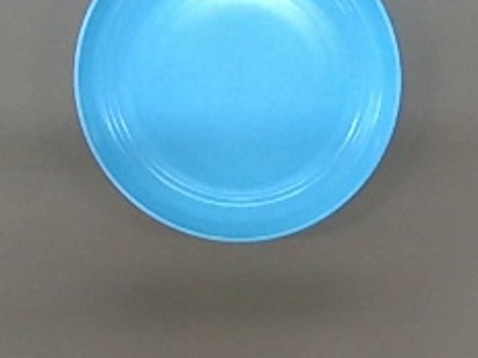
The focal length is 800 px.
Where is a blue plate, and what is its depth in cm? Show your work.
Position in the image: (241, 50)
Edge pixels: (75, 78), (400, 78)
Apparent size = 400 - 75 = 325 px
Real size ≈ 19.7 cm
Depth = focal length * real size / apparent size = 800 * 19.7 / 325 = 48.5 cm
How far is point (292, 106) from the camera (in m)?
0.507
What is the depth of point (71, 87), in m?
0.508
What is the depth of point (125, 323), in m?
0.562
